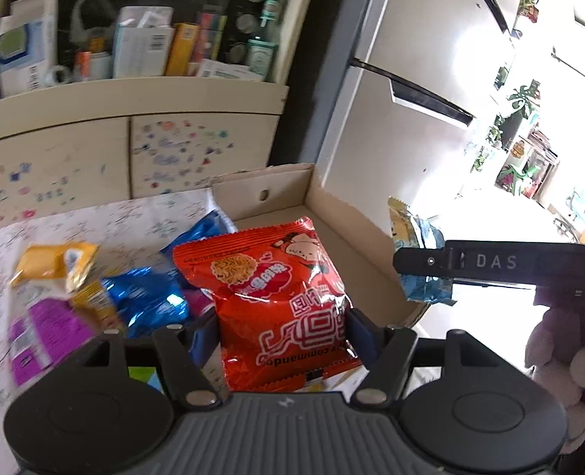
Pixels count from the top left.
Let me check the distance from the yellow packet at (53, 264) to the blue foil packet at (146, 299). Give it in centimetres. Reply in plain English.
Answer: The vector from the yellow packet at (53, 264) to the blue foil packet at (146, 299) has a length of 13.6 cm.
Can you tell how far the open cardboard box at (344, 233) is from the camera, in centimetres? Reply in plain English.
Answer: From the viewpoint of this photo, the open cardboard box at (344, 233) is 45.9 cm away.
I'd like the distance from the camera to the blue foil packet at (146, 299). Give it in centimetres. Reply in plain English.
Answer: The camera is separated from the blue foil packet at (146, 299) by 23.7 cm.
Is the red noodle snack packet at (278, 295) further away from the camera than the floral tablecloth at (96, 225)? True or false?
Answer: false
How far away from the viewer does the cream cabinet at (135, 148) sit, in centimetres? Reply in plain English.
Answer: The scene depth at the cream cabinet at (135, 148) is 38.4 cm.
